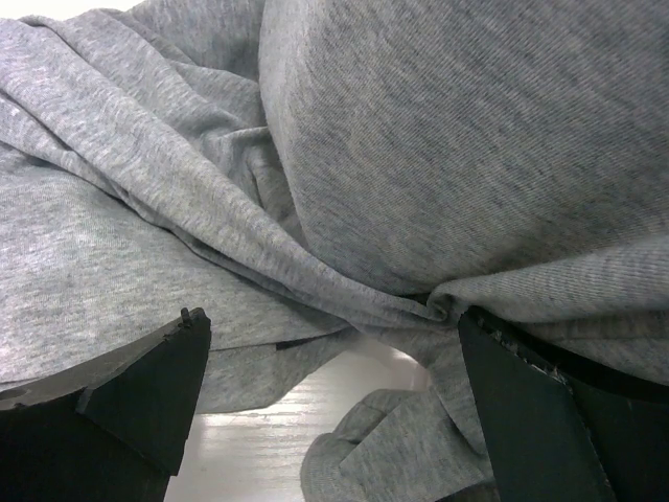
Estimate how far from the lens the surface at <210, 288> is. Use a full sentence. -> From the lens, the surface at <210, 288> is about 6.3 inches away.
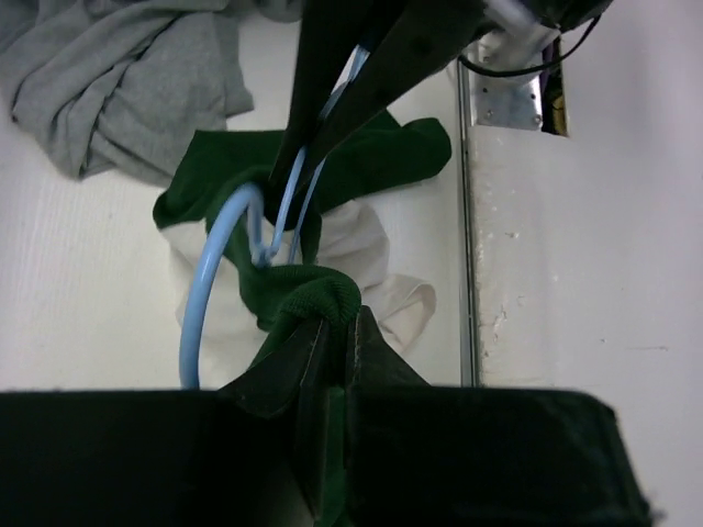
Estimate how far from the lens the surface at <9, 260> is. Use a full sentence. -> From the lens, the surface at <9, 260> is about 13.7 inches away.
